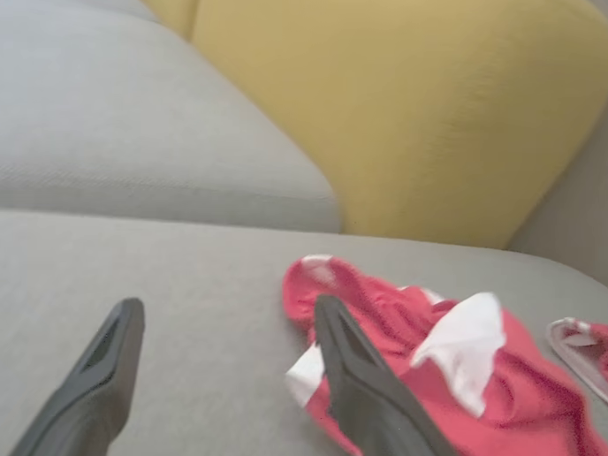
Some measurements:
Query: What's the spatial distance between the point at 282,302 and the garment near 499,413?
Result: roughly 15.6 centimeters
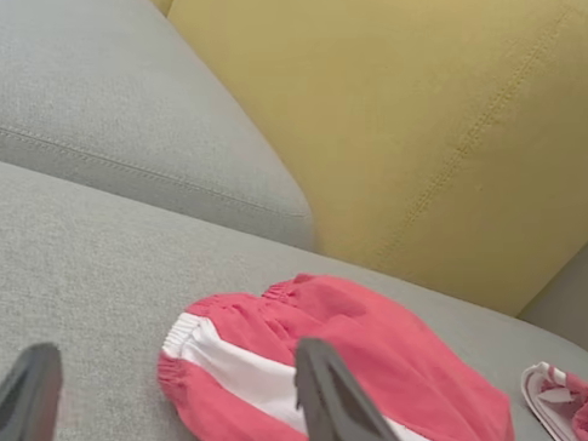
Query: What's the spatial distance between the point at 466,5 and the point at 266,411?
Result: roughly 65.6 centimeters
